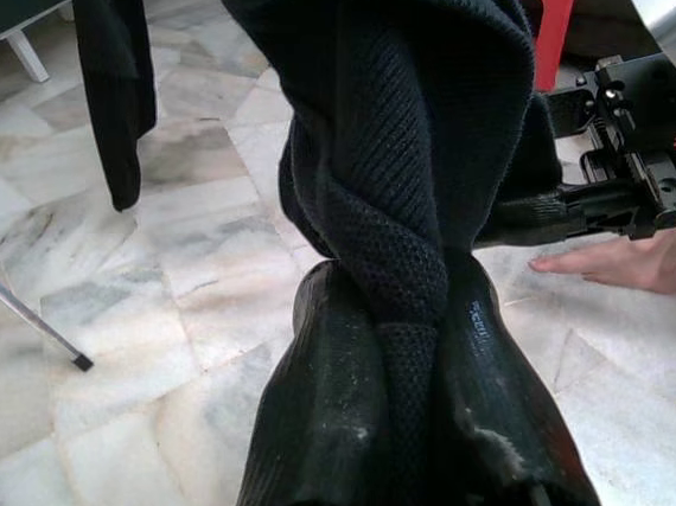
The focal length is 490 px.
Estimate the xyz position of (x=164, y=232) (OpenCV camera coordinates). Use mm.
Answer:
(-425, -49, 1194)

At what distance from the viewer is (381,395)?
0.189 ft

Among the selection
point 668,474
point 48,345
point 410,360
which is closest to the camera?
point 410,360

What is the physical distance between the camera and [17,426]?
3.000ft

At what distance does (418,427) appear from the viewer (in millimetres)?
60

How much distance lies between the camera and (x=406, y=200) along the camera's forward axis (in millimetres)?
65

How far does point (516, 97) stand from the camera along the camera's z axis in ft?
0.244

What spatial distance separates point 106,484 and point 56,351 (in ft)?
1.016

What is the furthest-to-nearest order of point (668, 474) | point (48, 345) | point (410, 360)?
1. point (48, 345)
2. point (668, 474)
3. point (410, 360)

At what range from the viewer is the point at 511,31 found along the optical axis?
0.066 m

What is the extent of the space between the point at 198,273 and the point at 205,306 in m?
0.095

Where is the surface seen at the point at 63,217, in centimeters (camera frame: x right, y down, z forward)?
(-69.8, -9.0, 124.4)

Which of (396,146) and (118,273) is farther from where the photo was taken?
(118,273)

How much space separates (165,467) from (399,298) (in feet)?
3.033

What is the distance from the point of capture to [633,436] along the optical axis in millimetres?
850

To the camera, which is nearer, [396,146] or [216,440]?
[396,146]

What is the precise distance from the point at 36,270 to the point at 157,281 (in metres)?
0.299

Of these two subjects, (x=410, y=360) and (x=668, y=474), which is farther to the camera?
(x=668, y=474)

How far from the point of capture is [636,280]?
3.049ft

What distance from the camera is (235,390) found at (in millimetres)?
929

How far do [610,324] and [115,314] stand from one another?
41.74 inches

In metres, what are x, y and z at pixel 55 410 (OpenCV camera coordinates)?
(-0.536, 0.300, 0.927)

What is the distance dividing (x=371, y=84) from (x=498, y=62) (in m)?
0.021
